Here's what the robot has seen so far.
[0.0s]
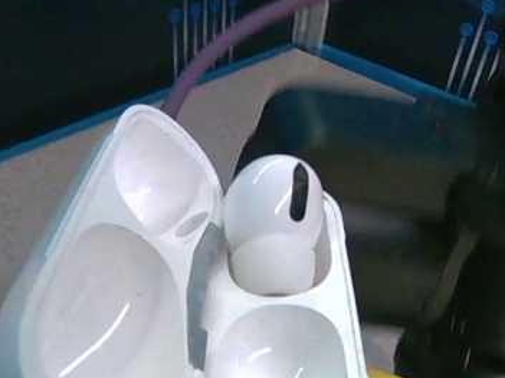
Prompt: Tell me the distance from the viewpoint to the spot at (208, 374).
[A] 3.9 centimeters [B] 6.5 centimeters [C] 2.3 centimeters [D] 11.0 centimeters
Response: B

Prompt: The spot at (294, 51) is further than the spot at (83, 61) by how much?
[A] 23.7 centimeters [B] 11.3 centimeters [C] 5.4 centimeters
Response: A

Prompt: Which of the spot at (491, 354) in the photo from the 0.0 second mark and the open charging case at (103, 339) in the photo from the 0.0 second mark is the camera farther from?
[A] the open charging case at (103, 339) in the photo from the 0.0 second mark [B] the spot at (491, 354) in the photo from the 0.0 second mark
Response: B

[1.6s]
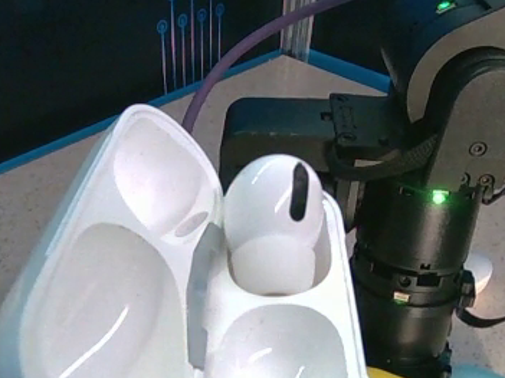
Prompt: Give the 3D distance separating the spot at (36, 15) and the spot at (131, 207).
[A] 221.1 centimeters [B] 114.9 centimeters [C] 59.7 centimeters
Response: C

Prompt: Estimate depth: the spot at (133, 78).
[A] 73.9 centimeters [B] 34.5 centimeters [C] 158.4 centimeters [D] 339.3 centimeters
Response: A

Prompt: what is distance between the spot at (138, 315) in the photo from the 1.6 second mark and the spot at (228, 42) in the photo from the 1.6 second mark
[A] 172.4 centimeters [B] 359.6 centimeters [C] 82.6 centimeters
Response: C

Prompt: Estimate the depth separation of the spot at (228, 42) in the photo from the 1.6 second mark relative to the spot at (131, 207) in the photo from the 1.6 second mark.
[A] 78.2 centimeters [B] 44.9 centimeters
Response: A

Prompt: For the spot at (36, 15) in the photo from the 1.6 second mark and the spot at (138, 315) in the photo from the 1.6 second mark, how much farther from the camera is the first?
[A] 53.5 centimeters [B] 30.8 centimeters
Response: A

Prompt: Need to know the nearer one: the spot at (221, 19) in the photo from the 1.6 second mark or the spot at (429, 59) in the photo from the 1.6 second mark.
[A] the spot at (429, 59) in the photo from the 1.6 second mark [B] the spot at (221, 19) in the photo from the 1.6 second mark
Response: A

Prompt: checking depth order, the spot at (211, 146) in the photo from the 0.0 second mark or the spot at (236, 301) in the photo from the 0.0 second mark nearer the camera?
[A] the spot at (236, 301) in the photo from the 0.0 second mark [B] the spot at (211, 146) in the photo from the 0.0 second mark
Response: A

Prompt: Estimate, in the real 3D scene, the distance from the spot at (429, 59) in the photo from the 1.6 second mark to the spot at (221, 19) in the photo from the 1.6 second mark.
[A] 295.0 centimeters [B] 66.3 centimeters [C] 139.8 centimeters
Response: B

